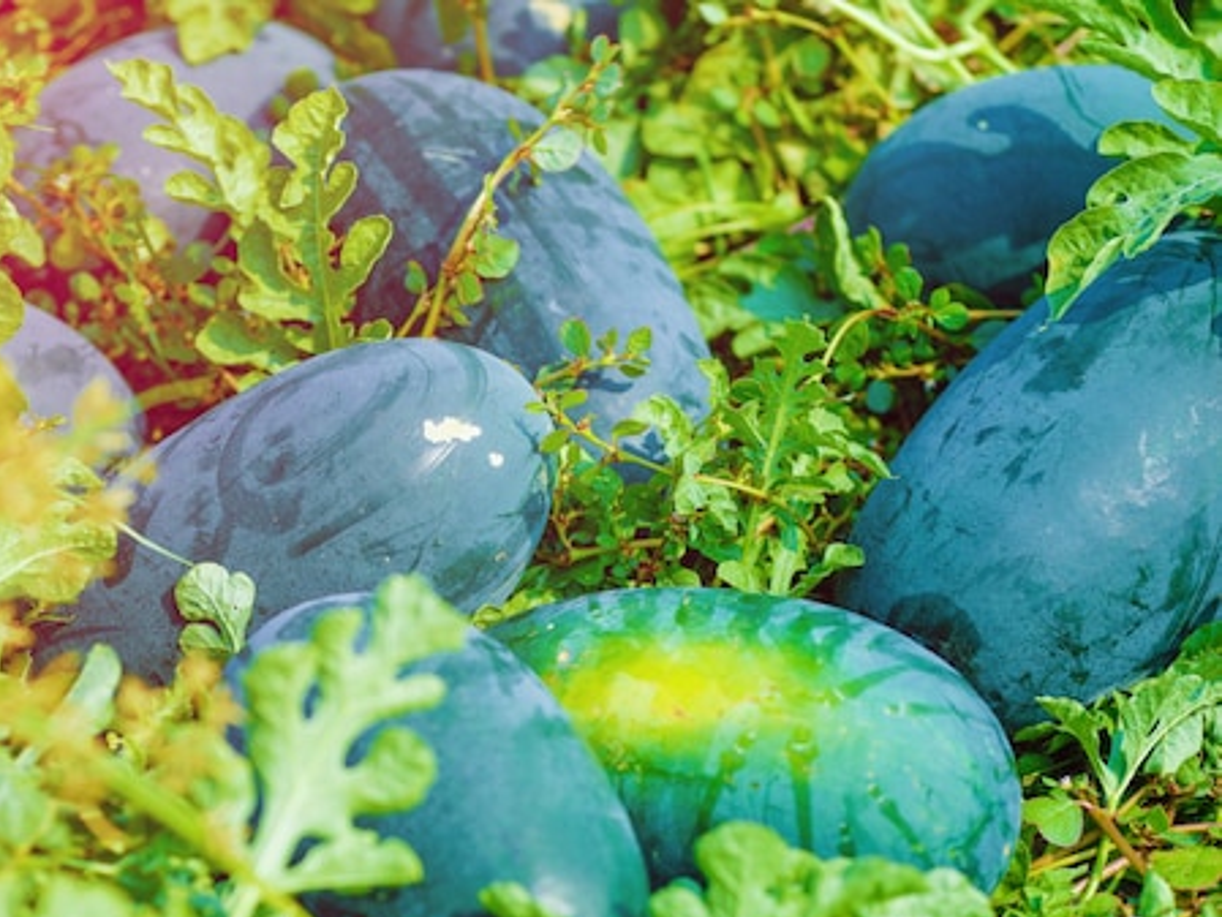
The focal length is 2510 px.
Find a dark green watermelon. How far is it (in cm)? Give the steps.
Pixel: (779, 725)
Edges: (491, 632), (1019, 806)
Span in pixels = sqrt((1019 - 491)^2 + (806 - 632)^2) = 556 px
Physical span ≈ 28.3 cm
Distance from the camera = focal length * physical span / span in pixels = 2510 * 28.3 / 556 = 127.8 cm
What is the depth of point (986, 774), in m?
1.28
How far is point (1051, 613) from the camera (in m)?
1.40
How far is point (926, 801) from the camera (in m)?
1.25
